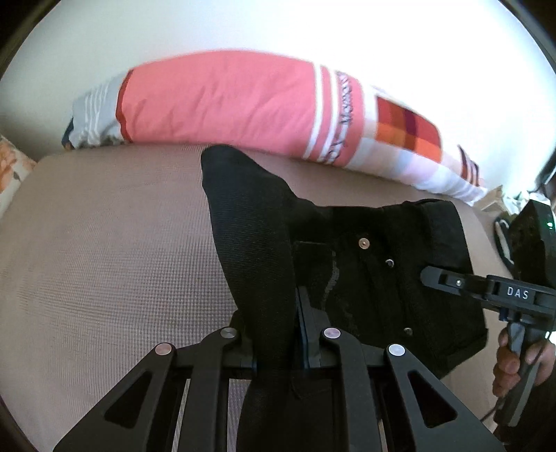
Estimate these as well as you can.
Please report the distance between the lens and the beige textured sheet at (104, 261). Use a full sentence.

Relative to the camera, the beige textured sheet at (104, 261) sits at a depth of 6.4 in.

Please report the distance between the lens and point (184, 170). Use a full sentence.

Relative to the camera, point (184, 170) sits at a depth of 10.1 in.

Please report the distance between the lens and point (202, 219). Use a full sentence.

Relative to the camera, point (202, 219) sits at a depth of 8.7 in.

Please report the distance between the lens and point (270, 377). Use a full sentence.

Relative to the camera, point (270, 377) sits at a depth of 3.0 in.

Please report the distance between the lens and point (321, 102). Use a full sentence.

Relative to the camera, point (321, 102) sits at a depth of 10.1 in.

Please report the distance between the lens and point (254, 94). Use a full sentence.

Relative to the camera, point (254, 94) sits at a depth of 9.7 in.

